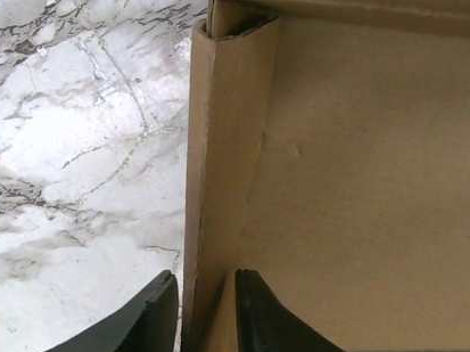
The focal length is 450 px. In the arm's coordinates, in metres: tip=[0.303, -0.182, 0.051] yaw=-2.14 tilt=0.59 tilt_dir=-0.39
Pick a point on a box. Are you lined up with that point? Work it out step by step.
Box: pixel (389, 112)
Where the gripper would land: (206, 279)
Offset right in the picture ≈ 0.057 m
Offset up in the picture ≈ 0.054 m
Picture right, in the arm's axes = (cos(yaw), sin(yaw)) = (cos(-2.14), sin(-2.14)) = (-0.539, -0.842)
Picture up, in the arm's axes = (-sin(yaw), cos(yaw)) = (0.842, -0.539)
Move = offset right · picture right + offset up · picture up = 0.057 · (-0.539, -0.842) + 0.054 · (0.842, -0.539) = (0.015, -0.077) m
Target = tip + move = (0.303, -0.182) + (0.015, -0.077) = (0.318, -0.259) m
Distance to move = √(0.015² + (-0.077)²) = 0.078 m
Lined up (within 0.02 m)? 0.078 ≥ 0.02, so no
